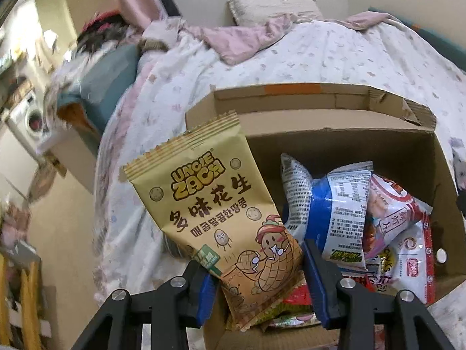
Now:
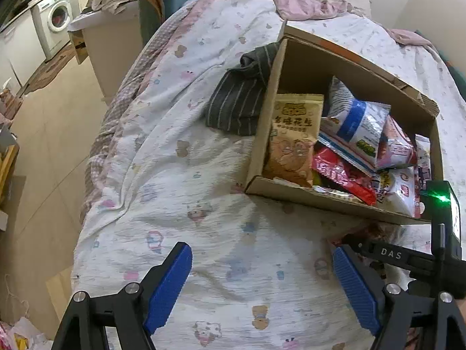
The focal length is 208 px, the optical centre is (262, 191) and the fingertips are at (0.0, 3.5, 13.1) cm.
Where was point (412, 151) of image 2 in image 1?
[412, 208]
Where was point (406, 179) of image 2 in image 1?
[413, 246]
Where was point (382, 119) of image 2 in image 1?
[362, 200]
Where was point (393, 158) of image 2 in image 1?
[388, 238]
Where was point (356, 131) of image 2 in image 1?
[326, 245]
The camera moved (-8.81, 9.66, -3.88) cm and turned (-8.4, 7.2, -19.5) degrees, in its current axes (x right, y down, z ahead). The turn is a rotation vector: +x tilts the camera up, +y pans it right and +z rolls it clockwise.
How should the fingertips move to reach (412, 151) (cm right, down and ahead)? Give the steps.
In image 1: (412, 208)
Lens distortion: too large to triangulate
Estimated depth: about 23.4 cm
Right of the camera: about 21.3 cm
Down from the camera: about -5.7 cm
Offset = (right, down, depth) - fingertips = (21.3, -5.7, 23.4) - (0.0, 3.5, 13.1) = (21.3, -9.2, 10.3) cm
Is that point where the fingertips would close? no
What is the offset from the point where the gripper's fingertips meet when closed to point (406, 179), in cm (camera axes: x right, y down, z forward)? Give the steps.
In image 1: (413, 246)
Lens distortion: too large to triangulate
Estimated depth: about 24.3 cm
Right of the camera: about 20.5 cm
Down from the camera: about -1.6 cm
Offset = (right, down, depth) - fingertips = (20.5, -1.6, 24.3) - (0.0, 3.5, 13.1) = (20.5, -5.1, 11.2) cm
Is that point where the fingertips would close? no
